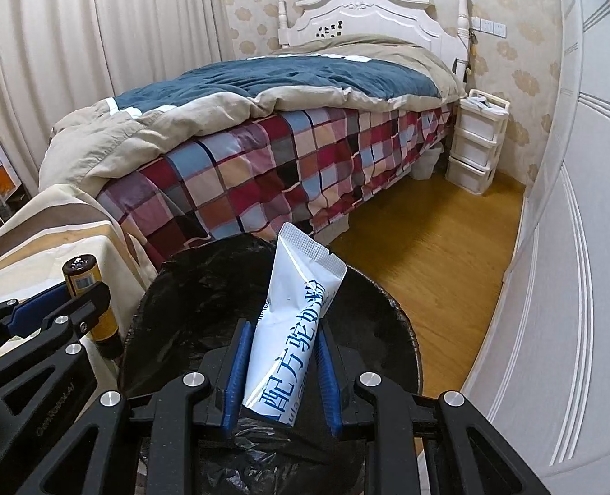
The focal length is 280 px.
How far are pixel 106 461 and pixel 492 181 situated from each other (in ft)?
6.346

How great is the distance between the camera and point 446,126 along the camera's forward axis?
1.324 metres

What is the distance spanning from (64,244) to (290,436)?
1.060 ft

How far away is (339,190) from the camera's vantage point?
0.803 m

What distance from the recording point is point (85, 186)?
318 mm

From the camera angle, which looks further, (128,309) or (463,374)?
(463,374)

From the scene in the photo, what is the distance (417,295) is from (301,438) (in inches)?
32.28

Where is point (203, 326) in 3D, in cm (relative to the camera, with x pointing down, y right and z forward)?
(9.6, -12.3, 31.6)

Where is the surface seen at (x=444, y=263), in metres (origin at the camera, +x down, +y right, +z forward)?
(0.059, 0.576, 1.047)

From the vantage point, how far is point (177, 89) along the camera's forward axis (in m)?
0.764

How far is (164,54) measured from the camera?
1.525 metres

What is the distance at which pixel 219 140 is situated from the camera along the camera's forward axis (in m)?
0.468

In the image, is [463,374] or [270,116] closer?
[270,116]

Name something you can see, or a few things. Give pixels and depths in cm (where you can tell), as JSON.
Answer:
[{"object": "white wardrobe", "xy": [576, 283]}, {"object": "open bin", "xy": [373, 328], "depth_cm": 26.5}]

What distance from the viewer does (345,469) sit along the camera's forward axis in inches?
6.48

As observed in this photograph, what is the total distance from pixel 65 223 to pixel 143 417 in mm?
314

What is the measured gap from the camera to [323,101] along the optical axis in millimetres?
584

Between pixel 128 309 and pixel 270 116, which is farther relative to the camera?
pixel 270 116
